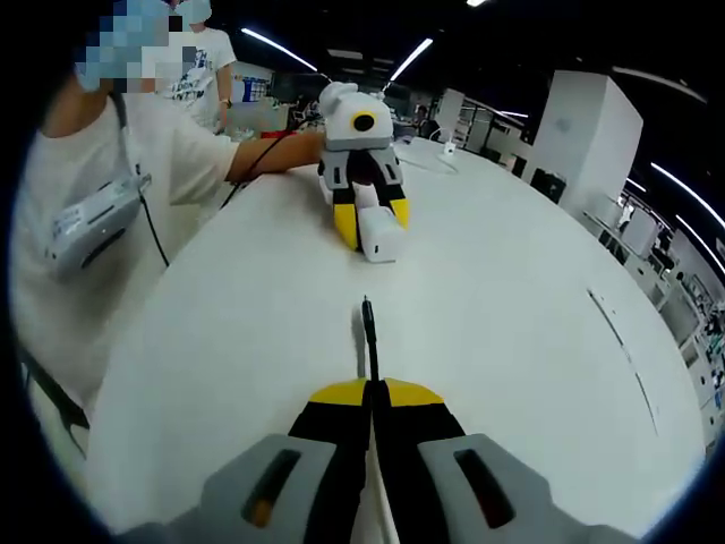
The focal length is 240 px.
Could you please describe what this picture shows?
A wide-angle view from a gripper over a white table shows a thin black pen-like object between its jaws, a second gripper holding a white object opposite, and people standing in an office-like room.
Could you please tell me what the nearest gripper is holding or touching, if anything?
A thin black pen-like object
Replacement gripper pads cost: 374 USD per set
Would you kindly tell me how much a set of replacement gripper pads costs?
A set of replacement gripper pads costs 374 USD.
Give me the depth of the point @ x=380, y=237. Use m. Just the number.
0.21
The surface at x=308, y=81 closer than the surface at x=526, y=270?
no
